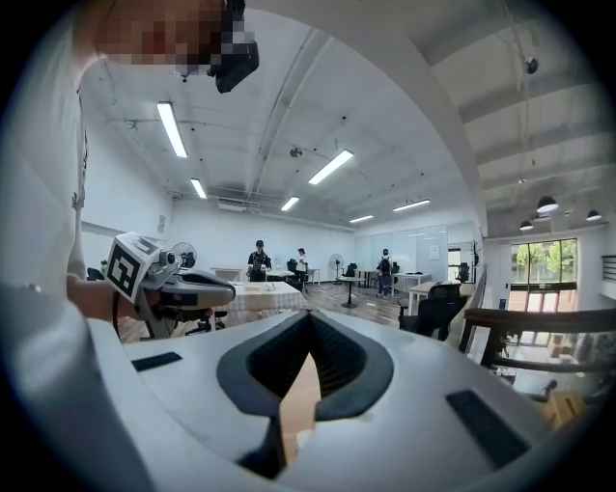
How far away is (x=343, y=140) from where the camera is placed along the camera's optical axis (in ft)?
9.243

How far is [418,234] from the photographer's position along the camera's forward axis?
15.716 feet

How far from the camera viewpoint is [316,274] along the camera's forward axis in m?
7.023

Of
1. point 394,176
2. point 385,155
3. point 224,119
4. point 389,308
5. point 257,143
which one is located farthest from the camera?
point 394,176

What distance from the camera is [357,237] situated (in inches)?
290.20

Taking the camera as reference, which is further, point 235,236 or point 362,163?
point 235,236

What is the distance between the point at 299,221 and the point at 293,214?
46.4 cm

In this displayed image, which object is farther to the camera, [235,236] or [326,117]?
[235,236]

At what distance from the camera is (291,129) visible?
2.541 metres

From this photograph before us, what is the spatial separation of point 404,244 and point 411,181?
97.93 inches

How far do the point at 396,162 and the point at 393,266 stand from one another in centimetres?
402.3

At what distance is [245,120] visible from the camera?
204.3 centimetres

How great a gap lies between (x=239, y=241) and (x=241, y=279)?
4.856 ft

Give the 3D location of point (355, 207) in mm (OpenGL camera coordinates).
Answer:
(2385, 1901, -6939)

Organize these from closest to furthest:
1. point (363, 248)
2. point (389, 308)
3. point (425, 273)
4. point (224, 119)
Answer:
point (224, 119) < point (389, 308) < point (425, 273) < point (363, 248)

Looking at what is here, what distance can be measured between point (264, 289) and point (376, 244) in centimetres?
588.3

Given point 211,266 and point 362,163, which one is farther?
point 211,266

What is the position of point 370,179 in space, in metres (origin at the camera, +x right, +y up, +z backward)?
(2.085, 2.211, -4.403)

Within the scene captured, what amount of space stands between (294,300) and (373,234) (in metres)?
5.761

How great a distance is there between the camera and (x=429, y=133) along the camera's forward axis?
207.6 centimetres

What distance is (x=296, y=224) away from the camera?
6607mm

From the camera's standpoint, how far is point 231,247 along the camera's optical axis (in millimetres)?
5356

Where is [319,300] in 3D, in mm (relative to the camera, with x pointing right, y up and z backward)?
(342, -1698, -4382)
